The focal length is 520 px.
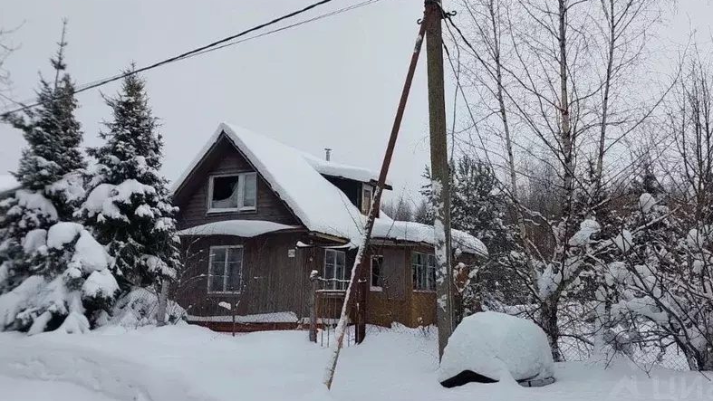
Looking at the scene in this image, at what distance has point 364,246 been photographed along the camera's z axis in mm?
5258

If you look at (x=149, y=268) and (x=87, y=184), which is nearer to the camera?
(x=87, y=184)

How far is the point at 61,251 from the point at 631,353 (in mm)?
7155

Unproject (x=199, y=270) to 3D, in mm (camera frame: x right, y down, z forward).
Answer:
(-4496, 2020, 15546)

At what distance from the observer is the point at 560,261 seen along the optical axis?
665cm

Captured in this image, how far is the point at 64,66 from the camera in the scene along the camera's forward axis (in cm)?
733

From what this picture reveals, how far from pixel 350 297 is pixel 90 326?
258 inches

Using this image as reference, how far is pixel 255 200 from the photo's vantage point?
15437 mm

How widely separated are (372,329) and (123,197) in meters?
6.66

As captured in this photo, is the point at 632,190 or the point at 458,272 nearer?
the point at 632,190

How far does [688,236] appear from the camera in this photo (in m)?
5.02

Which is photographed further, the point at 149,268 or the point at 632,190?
the point at 149,268

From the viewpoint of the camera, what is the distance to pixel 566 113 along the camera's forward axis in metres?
7.70

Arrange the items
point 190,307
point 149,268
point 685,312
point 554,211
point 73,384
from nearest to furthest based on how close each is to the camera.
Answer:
point 685,312 < point 73,384 < point 554,211 < point 149,268 < point 190,307

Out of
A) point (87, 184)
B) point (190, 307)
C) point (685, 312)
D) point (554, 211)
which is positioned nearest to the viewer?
point (685, 312)

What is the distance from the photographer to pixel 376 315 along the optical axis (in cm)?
1508

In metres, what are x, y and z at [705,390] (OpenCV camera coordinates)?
(2.90, 1.58, 4.13)

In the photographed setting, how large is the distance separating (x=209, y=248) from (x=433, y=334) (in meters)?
7.21

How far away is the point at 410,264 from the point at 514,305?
765cm

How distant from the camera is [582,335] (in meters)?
6.29

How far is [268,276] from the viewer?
579 inches

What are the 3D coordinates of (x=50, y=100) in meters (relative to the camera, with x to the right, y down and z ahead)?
(-3.86, -1.27, 6.99)

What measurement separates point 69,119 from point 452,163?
5629 millimetres
